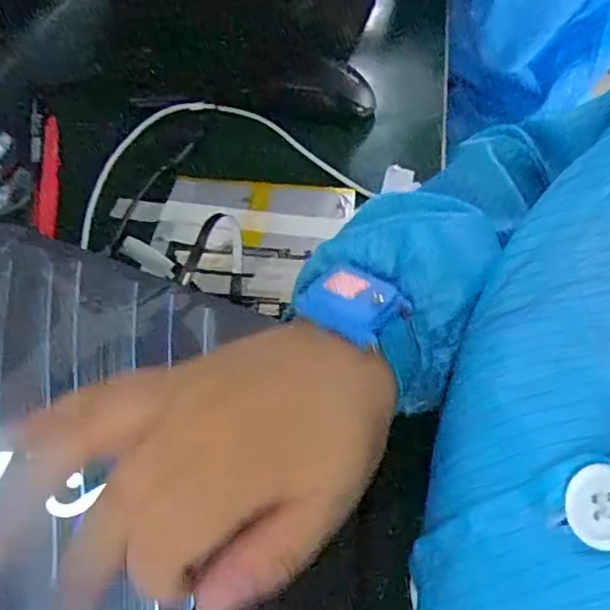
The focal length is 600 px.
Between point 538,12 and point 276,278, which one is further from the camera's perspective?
point 538,12

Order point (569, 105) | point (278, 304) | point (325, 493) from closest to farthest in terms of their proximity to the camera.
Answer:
point (325, 493)
point (278, 304)
point (569, 105)

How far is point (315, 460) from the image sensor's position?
195 millimetres

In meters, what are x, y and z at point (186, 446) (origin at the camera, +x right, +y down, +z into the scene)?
(-0.036, 0.043, 0.182)

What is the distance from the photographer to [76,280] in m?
0.29

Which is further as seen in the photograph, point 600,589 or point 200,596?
point 200,596

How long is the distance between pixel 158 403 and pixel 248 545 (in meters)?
0.05

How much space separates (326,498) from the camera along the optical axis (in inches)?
7.54

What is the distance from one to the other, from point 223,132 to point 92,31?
303 mm

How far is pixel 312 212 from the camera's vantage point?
16.17 inches

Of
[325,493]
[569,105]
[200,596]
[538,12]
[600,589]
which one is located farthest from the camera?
[569,105]

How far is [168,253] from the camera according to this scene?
38.9 centimetres

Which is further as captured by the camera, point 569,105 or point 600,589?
point 569,105

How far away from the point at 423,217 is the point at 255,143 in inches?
10.98

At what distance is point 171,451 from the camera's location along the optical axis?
18.1 cm

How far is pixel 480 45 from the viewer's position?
2.124 feet

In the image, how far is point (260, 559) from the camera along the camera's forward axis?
17.7cm

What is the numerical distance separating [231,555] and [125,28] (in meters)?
0.66

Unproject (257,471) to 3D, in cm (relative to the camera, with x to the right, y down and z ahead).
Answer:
(-1.5, 5.1, 18.6)

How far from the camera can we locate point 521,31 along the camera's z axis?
64.7cm

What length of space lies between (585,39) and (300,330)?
0.67m

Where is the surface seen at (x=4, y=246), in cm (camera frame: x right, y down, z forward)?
(-14.9, -2.9, 30.0)

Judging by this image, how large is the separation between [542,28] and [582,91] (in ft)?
0.46
